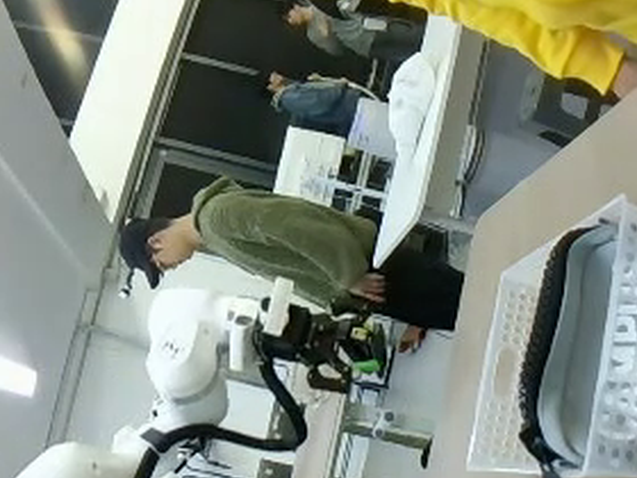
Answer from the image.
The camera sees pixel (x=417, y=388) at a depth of 4.6 m.
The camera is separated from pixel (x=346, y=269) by 2.5 m.
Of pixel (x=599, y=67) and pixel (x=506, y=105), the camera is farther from pixel (x=506, y=105).
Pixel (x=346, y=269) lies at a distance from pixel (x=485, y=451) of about 1.7 m.
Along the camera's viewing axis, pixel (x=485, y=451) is 0.8 m out.
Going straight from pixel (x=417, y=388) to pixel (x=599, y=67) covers 3.9 m.
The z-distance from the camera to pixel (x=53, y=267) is 4.8 m.
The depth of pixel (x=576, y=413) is 0.6 m.
